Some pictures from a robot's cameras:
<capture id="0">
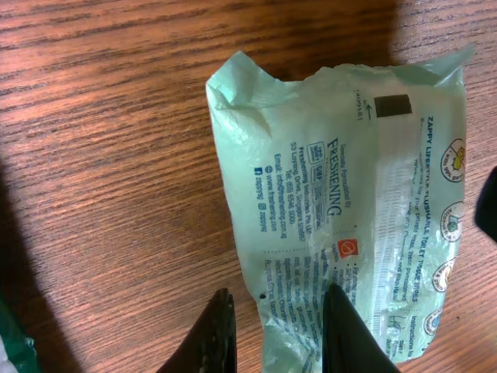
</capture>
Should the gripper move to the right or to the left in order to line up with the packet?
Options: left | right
right
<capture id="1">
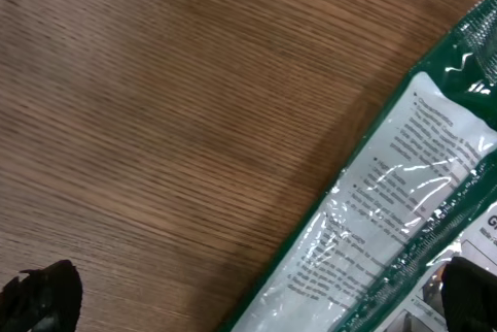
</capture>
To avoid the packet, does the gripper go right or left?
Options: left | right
left
